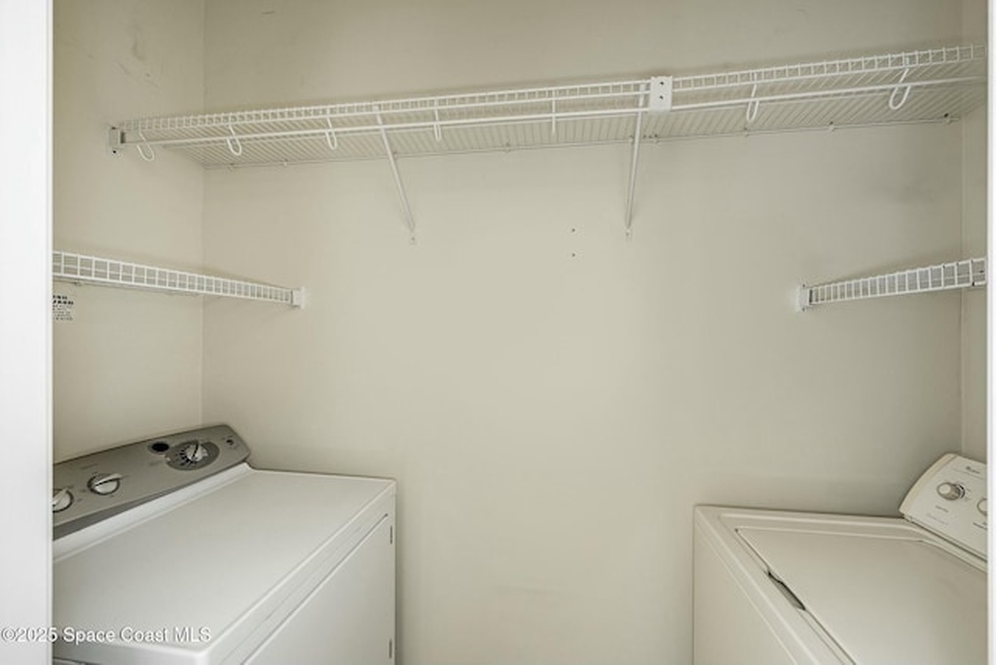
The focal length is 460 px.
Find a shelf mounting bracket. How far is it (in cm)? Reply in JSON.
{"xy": [654, 106], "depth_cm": 107.5}
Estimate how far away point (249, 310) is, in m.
1.519
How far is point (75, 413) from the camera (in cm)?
117.3
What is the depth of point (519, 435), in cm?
141.2
